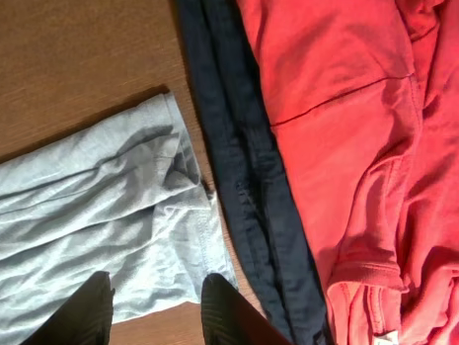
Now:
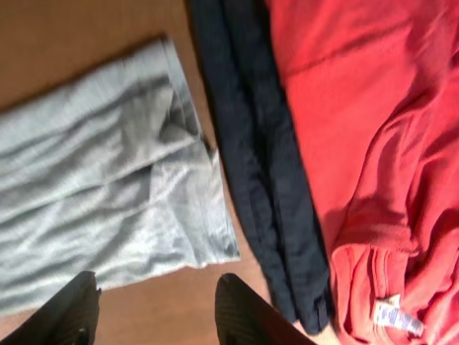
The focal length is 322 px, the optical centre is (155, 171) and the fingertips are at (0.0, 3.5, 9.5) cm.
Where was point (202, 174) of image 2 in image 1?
[201, 213]
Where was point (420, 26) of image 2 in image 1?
[393, 82]
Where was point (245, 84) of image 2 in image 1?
[239, 132]
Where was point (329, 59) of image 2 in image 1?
[314, 111]
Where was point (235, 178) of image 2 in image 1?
[232, 217]
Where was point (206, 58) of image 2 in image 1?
[203, 109]
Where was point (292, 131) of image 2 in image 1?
[284, 174]
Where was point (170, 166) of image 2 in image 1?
[171, 206]
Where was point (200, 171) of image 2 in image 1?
[200, 211]
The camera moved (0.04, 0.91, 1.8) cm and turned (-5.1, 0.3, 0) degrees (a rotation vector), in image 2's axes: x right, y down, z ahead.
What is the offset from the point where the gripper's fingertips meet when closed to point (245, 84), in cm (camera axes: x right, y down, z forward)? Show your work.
Same point in image 1: (239, 132)
Lens distortion: small
Corrected for the turn = (239, 132) rotated by (5.1, -0.3, 0) degrees = (238, 103)
Parallax in y = 103 - 84 = 19 px
Pixels from centre = 103 - 171 = -68 px
Depth = (focal length · move down - pixels from centre · move ahead) / parallax = (322 · 0.91 - (-68) · 1.8) / 19 = (293.02 - (-122.4)) / 19 = 415.42 / 19 = 21.9 cm
Right of the camera = (x - centre x) · depth / focal length = (245 - 155) · 21.9 / 322 = 6.1 cm
Down from the camera = (y - centre y) · depth / focal length = (84 - 171) · 21.9 / 322 = -5.9 cm
From the fingertips = (right, down, depth) - fingertips = (6.1, -5.9, 21.9) - (0.0, 3.5, 9.5) = (6.1, -9.4, 12.4) cm
Between the fingers? no
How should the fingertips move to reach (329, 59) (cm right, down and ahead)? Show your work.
Same point in image 1: (314, 111)
Lens distortion: small
Corrected for the turn = (314, 111) rotated by (5.1, -0.3, 0) degrees = (315, 81)
Parallax in y = 81 - 59 = 22 px
Pixels from centre = 81 - 171 = -90 px
Depth = (focal length · move down - pixels from centre · move ahead) / parallax = (322 · 0.91 - (-90) · 1.8) / 22 = (293.02 - (-162)) / 22 = 455.02 / 22 = 20.7 cm
Right of the camera = (x - centre x) · depth / focal length = (329 - 155) · 20.7 / 322 = 11.2 cm
Down from the camera = (y - centre y) · depth / focal length = (59 - 171) · 20.7 / 322 = -7.2 cm
From the fingertips = (right, down, depth) - fingertips = (11.2, -7.2, 20.7) - (0.0, 3.5, 9.5) = (11.2, -10.7, 11.2) cm
Between the fingers? no
